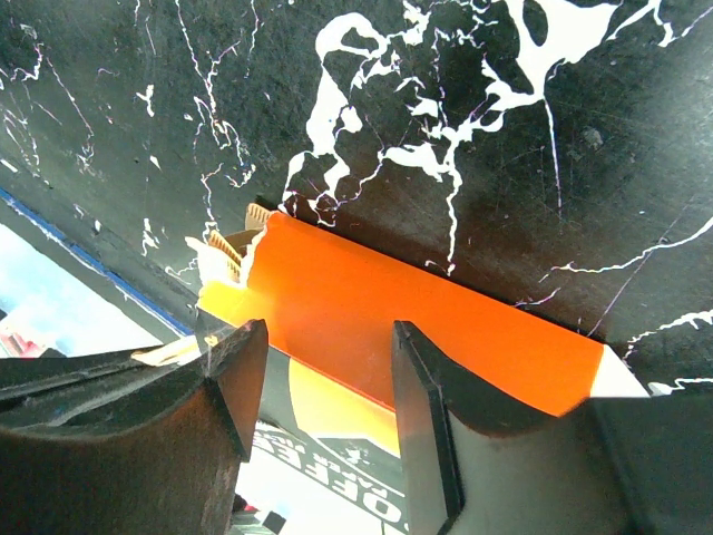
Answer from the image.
Input: Along the viewing direction, how far away is point (709,156)? Reply in plain English.
Output: The camera is 10.7 centimeters from point (709,156).
Input: How far from point (21,297) is point (18,299)? Reply in plain English.
Output: roughly 2.4 centimeters
Input: What's the depth to point (310,114)? Reply in plain English.
Output: About 15.5 centimeters from the camera.
Input: Depth of point (175,54) minus depth of point (704,349)? Reply in plain English.
Output: That's about 2.3 centimeters.
Input: Does the camera see point (21,297) from a shorter distance than point (439,118)?
Output: no
Input: Depth estimate for point (18,299), please. Reply in plain English.
Output: Roughly 58.2 centimeters.
Input: How far apart are point (310,114) and point (709,156) in real space, point to point? Reply in plain English.
Output: About 10.7 centimeters apart.
Input: I'd like to know the distance between point (175,54) and point (439,118). Reply in plain English.
Output: Just about 9.7 centimeters.
